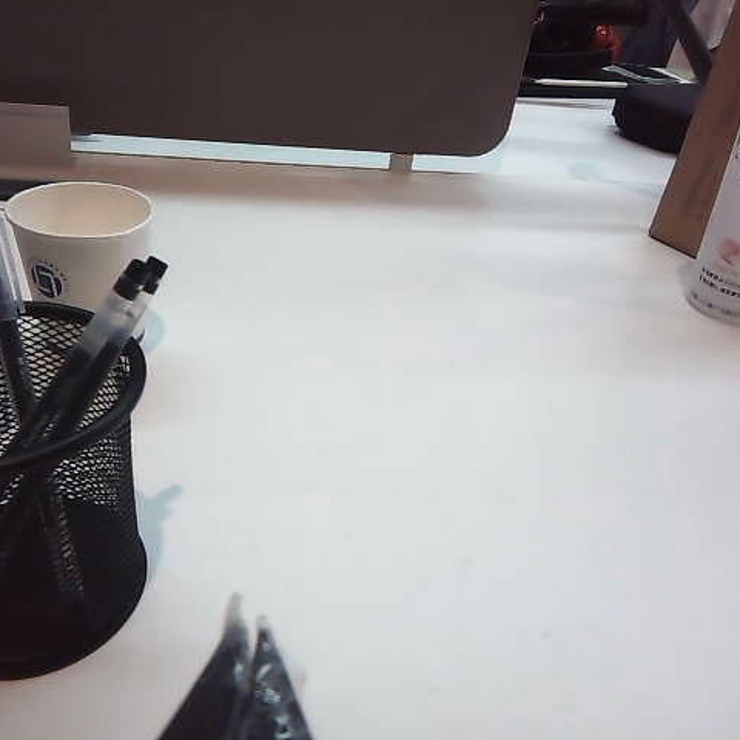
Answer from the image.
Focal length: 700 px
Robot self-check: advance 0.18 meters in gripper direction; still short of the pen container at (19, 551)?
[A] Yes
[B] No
B
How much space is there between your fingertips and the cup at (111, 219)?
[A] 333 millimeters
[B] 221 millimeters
A
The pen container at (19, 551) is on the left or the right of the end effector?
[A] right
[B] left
B
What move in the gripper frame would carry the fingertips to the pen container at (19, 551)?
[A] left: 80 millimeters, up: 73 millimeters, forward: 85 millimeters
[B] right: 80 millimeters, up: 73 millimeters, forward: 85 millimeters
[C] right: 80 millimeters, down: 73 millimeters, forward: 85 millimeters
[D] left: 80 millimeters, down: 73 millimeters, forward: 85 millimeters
D
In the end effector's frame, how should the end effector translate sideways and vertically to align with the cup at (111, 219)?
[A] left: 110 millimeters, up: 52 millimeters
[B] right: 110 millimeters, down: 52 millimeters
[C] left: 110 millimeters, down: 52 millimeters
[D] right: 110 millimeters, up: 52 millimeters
C
